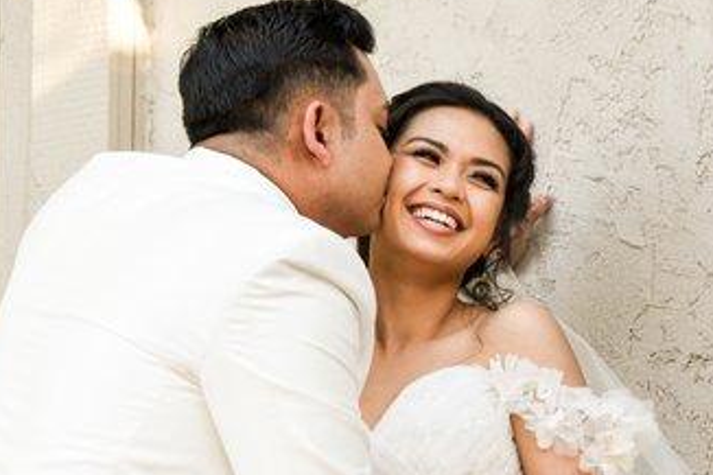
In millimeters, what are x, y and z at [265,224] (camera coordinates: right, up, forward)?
(-123, 18, 2331)

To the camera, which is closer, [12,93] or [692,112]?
[692,112]

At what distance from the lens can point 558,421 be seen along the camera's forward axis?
288cm

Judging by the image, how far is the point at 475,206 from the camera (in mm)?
3230

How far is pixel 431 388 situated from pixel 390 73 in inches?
37.4

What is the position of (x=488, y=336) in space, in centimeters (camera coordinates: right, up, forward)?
(24, -18, 311)

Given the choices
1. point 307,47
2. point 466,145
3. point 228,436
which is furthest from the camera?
point 466,145

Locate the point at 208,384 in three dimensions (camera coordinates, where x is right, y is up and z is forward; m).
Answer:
(-0.19, -0.19, 2.27)

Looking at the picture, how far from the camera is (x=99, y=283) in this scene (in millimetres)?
2381

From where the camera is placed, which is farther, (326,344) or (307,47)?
(307,47)

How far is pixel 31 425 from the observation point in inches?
91.2

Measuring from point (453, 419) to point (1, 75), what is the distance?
1.76 meters

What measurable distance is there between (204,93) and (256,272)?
529 millimetres

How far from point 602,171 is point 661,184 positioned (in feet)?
0.45

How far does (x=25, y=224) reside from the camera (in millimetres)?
4114

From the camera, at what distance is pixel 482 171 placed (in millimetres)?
3268

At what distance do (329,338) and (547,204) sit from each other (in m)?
1.30

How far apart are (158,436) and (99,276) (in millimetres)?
256

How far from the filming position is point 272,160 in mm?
2642

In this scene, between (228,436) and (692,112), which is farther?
(692,112)

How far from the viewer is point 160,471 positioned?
227cm

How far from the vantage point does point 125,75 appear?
13.3 ft

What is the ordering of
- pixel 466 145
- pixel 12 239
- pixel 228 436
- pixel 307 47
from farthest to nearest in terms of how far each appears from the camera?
pixel 12 239 → pixel 466 145 → pixel 307 47 → pixel 228 436
